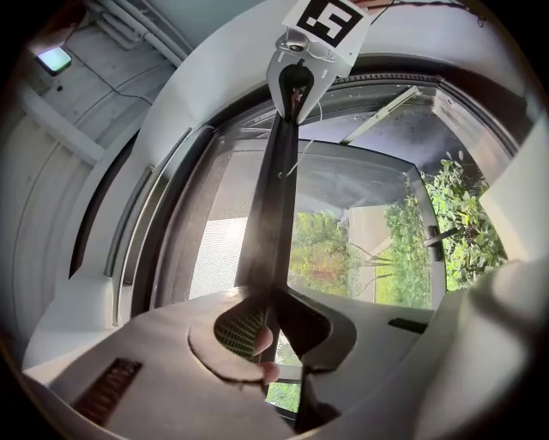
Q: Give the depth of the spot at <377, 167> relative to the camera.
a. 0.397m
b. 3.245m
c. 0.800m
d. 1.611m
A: a
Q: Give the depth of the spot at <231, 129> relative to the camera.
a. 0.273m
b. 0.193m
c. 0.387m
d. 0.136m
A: c
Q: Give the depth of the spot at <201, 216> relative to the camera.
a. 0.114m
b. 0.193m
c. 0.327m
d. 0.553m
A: c
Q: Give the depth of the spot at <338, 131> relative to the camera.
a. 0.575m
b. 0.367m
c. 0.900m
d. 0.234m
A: b
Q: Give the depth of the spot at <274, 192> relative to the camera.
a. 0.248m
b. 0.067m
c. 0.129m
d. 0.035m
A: c
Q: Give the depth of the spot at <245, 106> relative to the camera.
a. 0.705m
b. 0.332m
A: b
